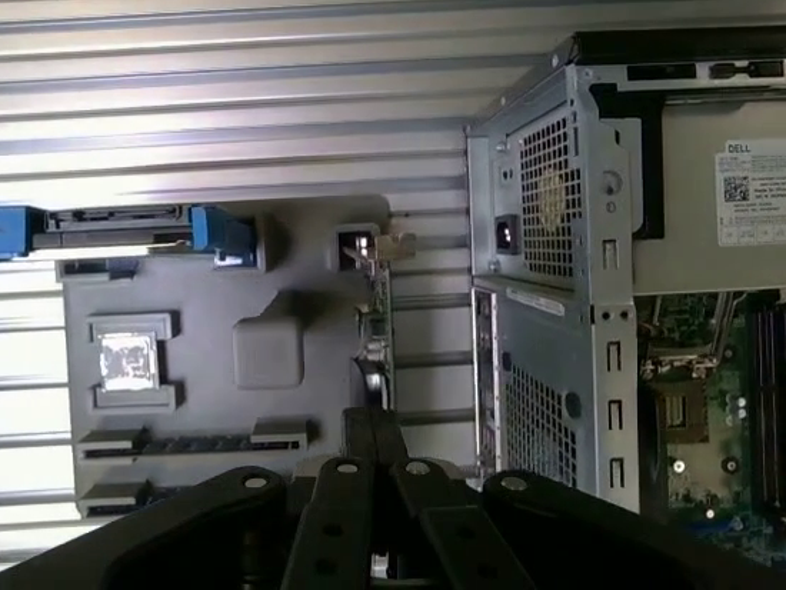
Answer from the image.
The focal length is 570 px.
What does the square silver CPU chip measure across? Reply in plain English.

1.4 in wide.

